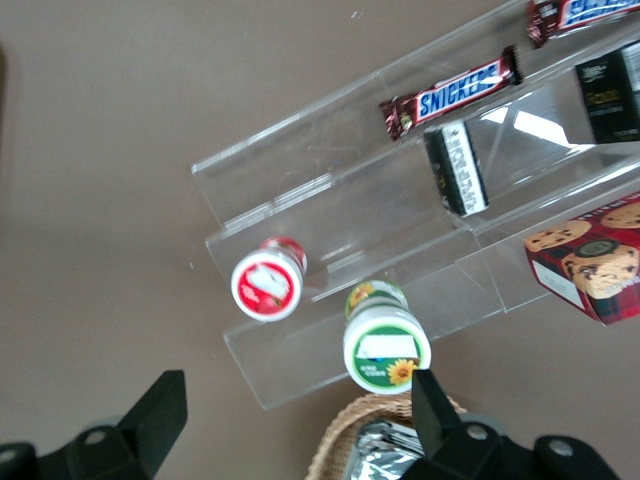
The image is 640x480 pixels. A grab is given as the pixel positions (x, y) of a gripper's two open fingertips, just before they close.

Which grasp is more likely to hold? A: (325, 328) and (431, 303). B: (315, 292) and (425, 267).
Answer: A

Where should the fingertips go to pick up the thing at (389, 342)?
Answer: [[328, 343], [435, 321]]

